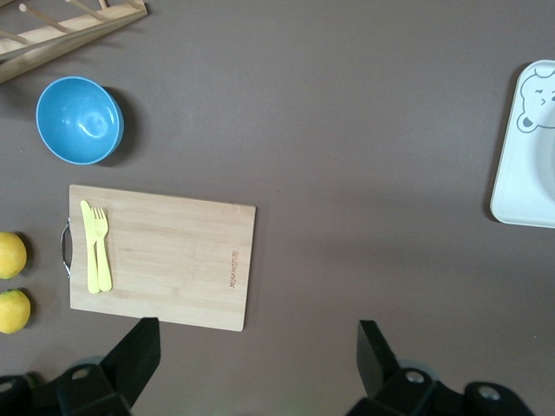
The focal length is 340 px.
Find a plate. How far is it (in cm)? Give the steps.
Location: (523, 198)
Edge pixels: (522, 72), (522, 224)
Apparent size = 224 − 72 = 152 px
Actual size ≈ 25.4 cm
Depth = focal length × actual size ÷ apparent size = 340 × 25.4 ÷ 152 = 56.8 cm
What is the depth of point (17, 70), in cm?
55.1
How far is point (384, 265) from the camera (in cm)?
60.7
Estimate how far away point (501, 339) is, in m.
0.626
